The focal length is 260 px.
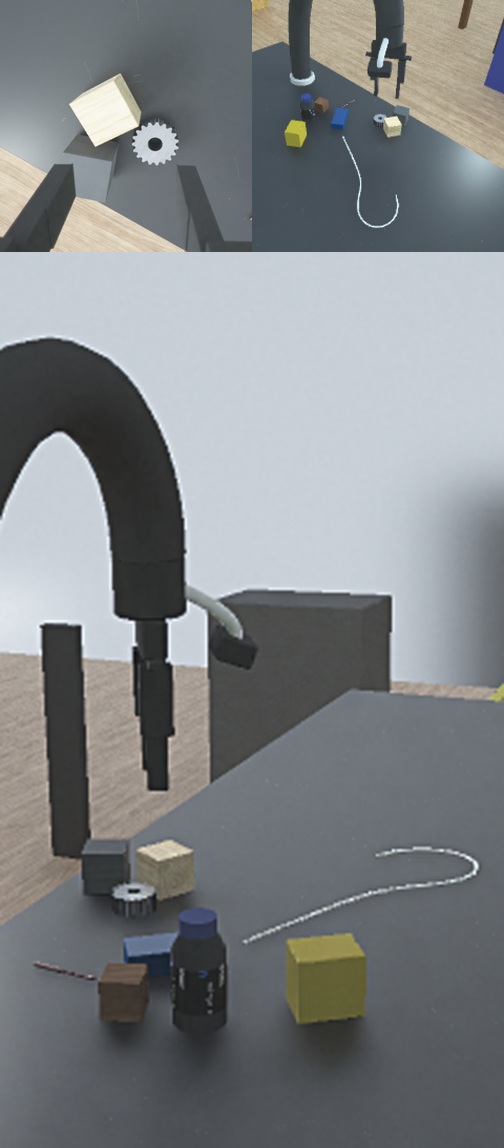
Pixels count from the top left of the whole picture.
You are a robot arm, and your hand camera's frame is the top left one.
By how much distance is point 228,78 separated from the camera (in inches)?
9.24

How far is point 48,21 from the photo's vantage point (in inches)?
9.29

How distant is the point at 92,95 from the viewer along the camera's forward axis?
210 mm

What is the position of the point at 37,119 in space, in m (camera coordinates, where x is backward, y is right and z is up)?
(-0.269, -0.090, 0.007)

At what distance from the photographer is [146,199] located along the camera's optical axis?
0.942 feet

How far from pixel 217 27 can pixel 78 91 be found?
5.51 inches

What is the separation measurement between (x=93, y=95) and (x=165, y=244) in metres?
1.16

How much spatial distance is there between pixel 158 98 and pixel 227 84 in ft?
0.21

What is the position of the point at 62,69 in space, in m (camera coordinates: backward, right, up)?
(-0.249, -0.060, 0.054)

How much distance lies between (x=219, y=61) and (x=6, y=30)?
0.20 m

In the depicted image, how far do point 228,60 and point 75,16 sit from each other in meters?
0.14

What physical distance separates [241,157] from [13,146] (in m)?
0.24

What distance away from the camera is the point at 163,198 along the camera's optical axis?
0.933ft

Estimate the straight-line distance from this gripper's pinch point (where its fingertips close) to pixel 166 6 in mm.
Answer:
161

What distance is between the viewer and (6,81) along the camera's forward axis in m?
0.26

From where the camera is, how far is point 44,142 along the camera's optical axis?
277 mm

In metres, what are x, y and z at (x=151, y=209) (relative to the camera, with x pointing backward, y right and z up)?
(-0.291, 0.029, -0.094)

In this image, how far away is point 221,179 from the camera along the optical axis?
0.27 meters

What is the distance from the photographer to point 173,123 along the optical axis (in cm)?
25.5
